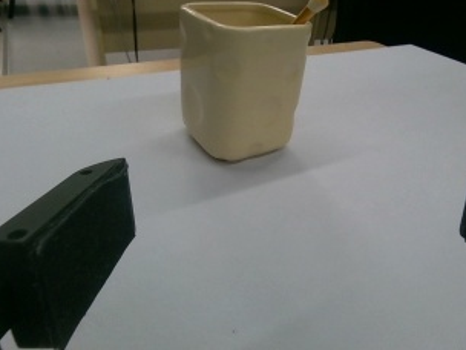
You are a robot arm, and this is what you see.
[request] If you crop this photo from the top edge downward, is the cup at (244,77) the last of the two to be cut away, compared with the stick at (313,6)?
[reply] yes
[request] Could the gripper sweep through the whole right half of the photo and hit the stick at (313,6)?
[reply] yes
